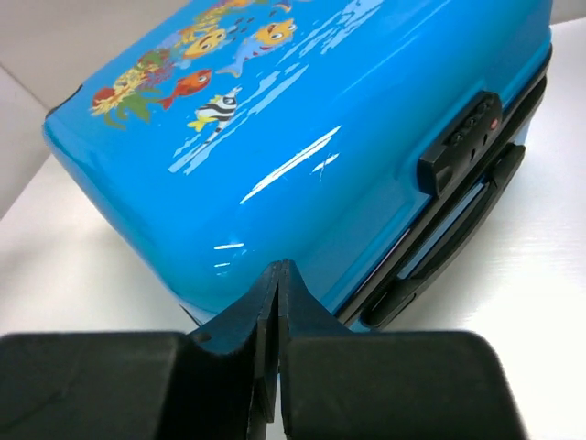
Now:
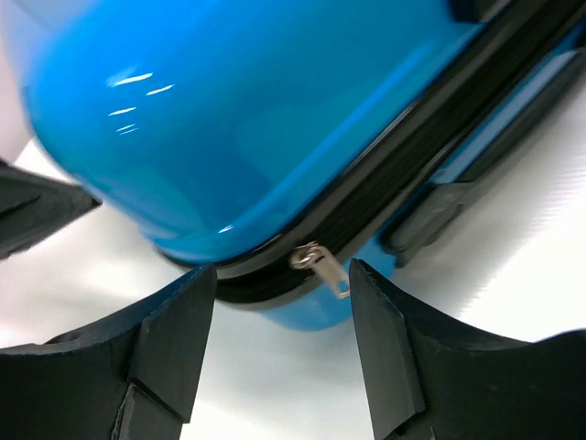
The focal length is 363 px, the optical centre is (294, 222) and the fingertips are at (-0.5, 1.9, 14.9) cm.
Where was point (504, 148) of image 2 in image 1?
[442, 257]
